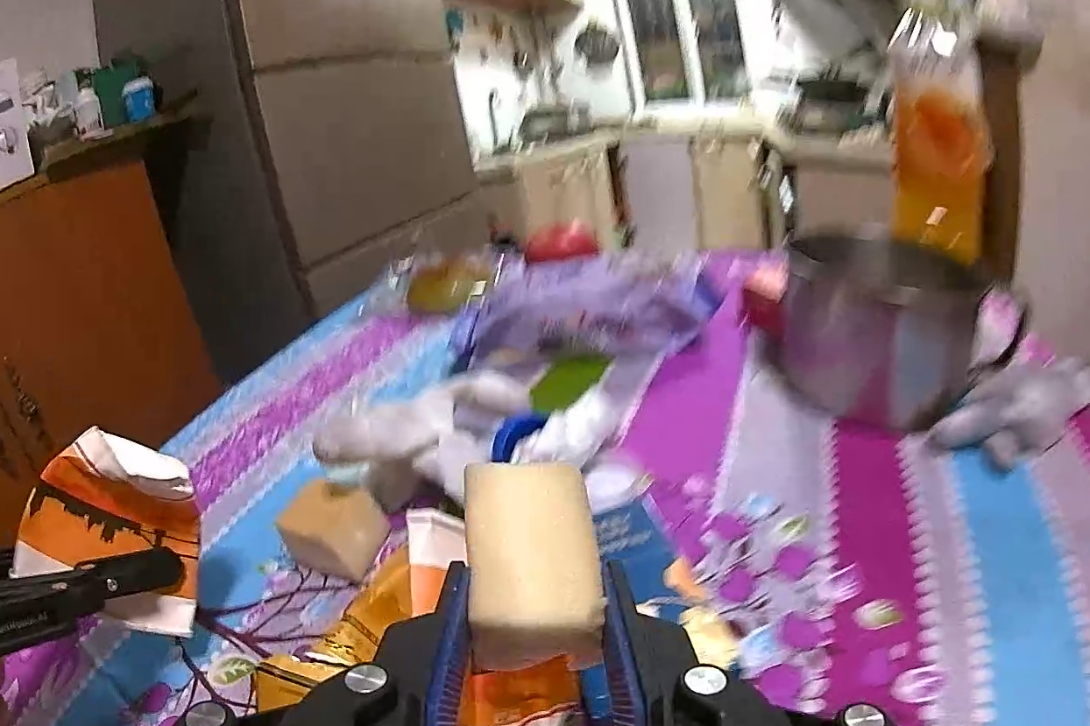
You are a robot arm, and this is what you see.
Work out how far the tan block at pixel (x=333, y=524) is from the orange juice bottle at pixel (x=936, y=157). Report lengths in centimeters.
49.1 centimeters
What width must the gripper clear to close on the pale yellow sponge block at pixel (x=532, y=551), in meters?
It measures about 0.032 meters.
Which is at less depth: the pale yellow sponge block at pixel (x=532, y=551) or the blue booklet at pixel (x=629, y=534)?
That's the pale yellow sponge block.
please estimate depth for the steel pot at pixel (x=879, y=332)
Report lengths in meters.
Roughly 0.243 meters.
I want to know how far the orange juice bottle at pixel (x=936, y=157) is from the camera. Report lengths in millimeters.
The depth is 291 millimeters.
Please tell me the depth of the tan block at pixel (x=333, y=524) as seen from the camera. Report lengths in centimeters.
Approximately 24.1 centimeters.
